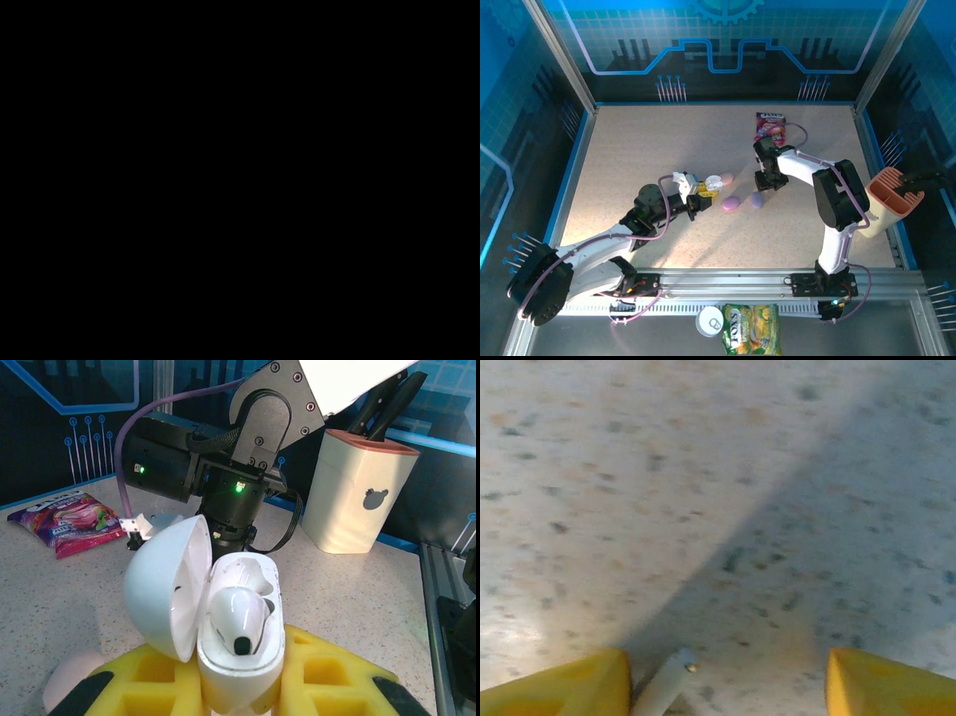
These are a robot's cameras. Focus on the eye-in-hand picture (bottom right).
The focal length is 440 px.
Operator: Report the depth value at the point at column 781, row 413. In m, please.
Robot: 0.081
Operator: Report the depth value at the white earbud at column 655, row 696. In m, please.
Robot: 0.097
Operator: Report the depth value at the point at column 564, row 629. In m, please.
Robot: 0.093
Operator: Report the depth value at the point at column 842, row 508. In m, please.
Robot: 0.088
Operator: Report the depth value at the point at column 544, row 659. In m, please.
Robot: 0.095
